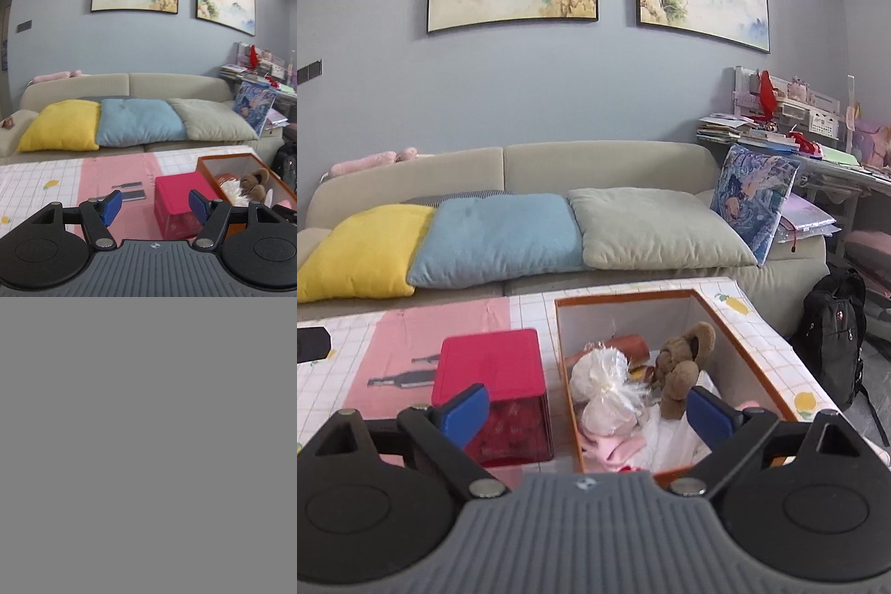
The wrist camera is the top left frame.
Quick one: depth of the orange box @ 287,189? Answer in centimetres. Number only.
34.8
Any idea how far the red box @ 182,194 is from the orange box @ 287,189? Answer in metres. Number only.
0.316
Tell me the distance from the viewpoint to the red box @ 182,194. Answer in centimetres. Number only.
34.8
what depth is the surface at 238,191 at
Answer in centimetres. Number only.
37.6
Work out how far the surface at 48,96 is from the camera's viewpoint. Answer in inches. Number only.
47.5
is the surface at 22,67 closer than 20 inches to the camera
no
